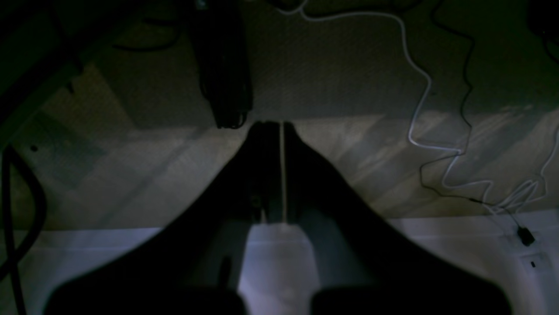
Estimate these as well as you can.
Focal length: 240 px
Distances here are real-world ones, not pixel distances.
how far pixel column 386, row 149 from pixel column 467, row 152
0.326 metres
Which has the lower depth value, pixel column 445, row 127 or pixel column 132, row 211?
pixel column 445, row 127
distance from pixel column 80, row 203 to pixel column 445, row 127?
1.522 metres
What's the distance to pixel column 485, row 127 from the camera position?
0.819 metres
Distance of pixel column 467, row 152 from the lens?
0.912 metres
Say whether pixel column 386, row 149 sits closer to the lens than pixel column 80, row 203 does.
yes
